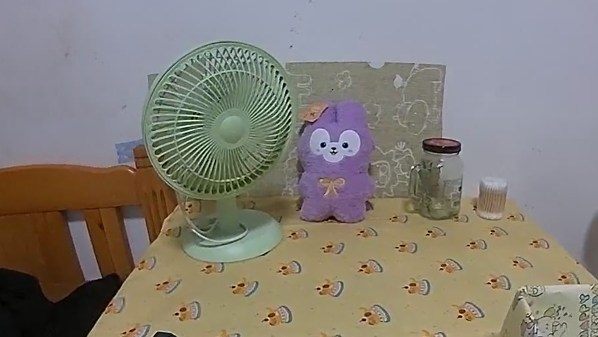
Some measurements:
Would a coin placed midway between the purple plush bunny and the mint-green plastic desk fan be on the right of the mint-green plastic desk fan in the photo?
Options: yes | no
yes
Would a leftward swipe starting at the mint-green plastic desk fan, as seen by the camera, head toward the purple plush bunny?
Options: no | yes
no
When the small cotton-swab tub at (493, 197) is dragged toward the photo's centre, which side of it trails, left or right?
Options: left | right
right
